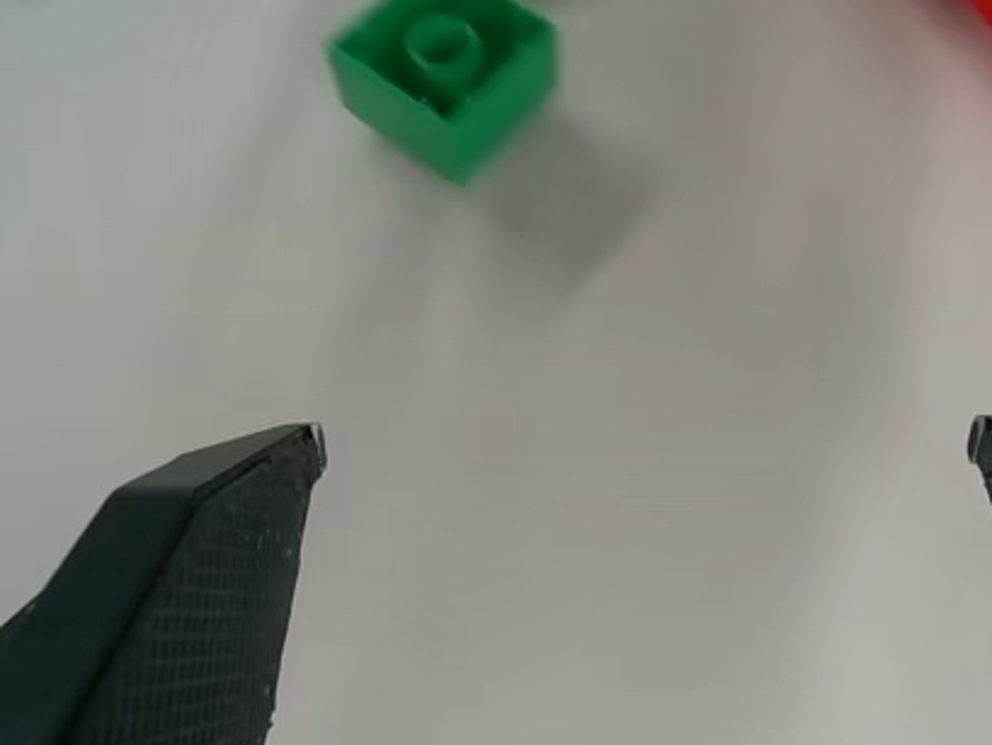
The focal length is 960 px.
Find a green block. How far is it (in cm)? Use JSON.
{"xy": [445, 69], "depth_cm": 18.2}
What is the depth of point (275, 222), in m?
0.197
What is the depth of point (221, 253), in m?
0.194
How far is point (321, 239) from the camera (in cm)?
19.6
